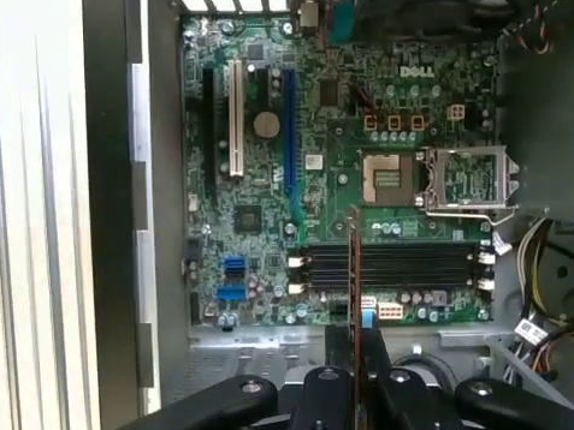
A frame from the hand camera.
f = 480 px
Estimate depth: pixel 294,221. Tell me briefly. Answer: It's 38.0 centimetres away.
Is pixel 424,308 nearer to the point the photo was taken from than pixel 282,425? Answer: no
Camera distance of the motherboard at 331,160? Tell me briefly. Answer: 37.5 centimetres from the camera.
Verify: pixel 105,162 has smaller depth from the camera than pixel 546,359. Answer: yes
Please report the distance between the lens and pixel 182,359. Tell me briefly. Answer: About 36.7 centimetres from the camera.
